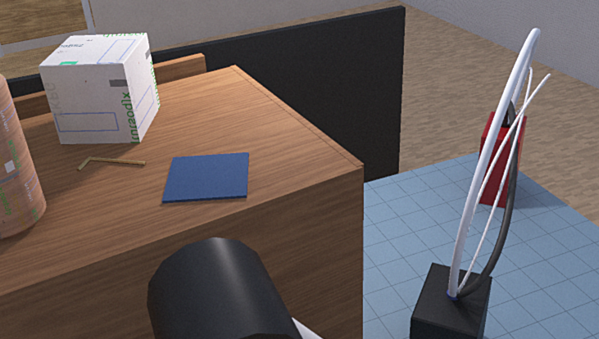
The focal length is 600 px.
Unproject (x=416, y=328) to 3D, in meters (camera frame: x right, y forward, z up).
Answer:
(0.136, 0.708, -0.185)

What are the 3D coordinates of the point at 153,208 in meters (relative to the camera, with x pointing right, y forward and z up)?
(-0.127, 0.522, -0.034)

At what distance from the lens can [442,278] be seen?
75.4 centimetres

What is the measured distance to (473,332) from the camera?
680 mm

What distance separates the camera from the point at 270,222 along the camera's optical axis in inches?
21.10

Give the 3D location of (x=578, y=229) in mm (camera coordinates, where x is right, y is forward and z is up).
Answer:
(449, 986, -97)

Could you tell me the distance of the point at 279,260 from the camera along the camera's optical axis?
1.846 ft

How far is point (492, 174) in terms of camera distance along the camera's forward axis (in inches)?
40.05

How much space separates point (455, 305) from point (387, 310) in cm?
15.7

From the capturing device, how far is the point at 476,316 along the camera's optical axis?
69.9 centimetres

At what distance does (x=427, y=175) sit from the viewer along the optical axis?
114.1 centimetres

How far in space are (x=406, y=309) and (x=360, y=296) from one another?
0.761 feet

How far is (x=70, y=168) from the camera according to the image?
0.586 meters

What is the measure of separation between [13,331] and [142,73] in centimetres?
29.0

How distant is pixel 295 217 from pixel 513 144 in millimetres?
370

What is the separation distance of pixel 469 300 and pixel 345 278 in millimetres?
188

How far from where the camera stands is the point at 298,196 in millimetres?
538
